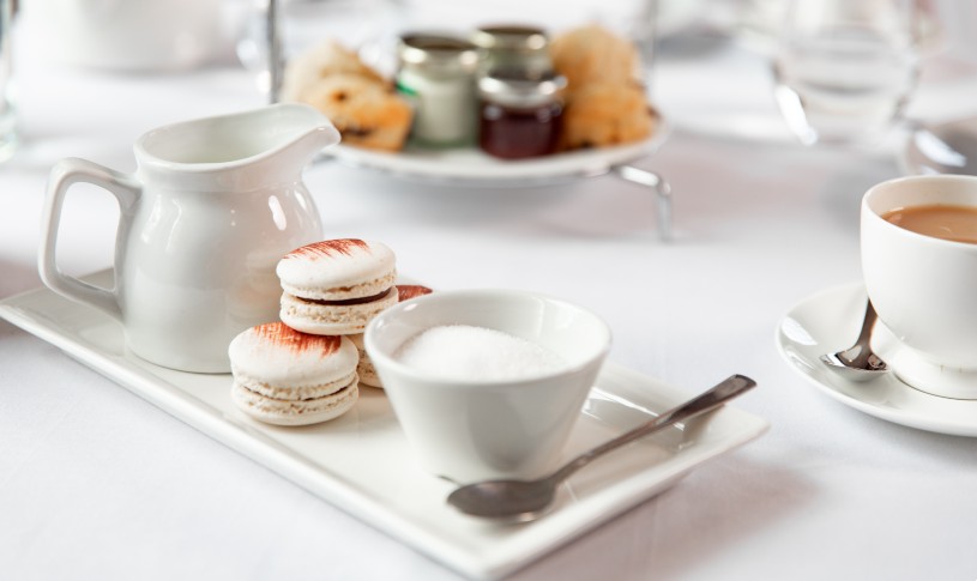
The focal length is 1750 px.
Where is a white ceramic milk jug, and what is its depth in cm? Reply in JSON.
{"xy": [199, 229], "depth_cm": 63.2}
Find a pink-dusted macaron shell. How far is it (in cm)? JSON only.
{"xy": [293, 375], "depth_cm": 59.7}
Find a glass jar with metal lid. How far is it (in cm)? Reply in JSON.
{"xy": [439, 86], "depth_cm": 88.5}
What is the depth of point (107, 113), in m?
1.01
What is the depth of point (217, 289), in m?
0.64
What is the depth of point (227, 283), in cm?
63.6
